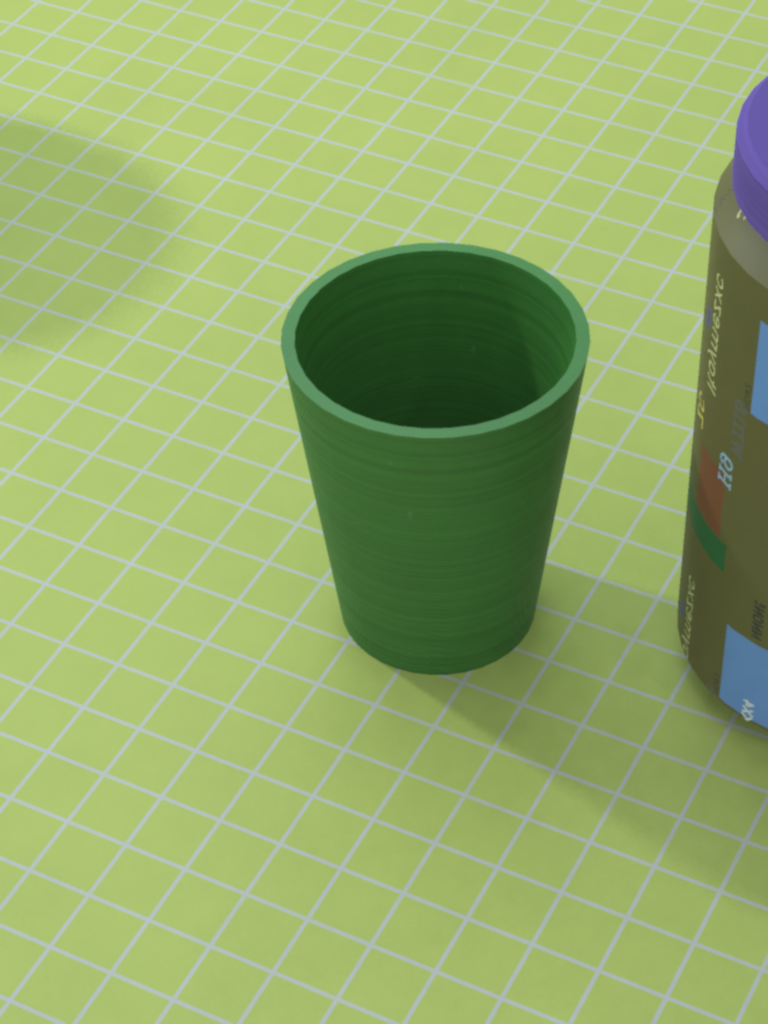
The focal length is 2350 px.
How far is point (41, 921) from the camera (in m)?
0.501
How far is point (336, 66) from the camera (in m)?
0.741
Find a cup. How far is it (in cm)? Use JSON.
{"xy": [436, 495], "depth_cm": 50.0}
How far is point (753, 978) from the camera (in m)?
0.486
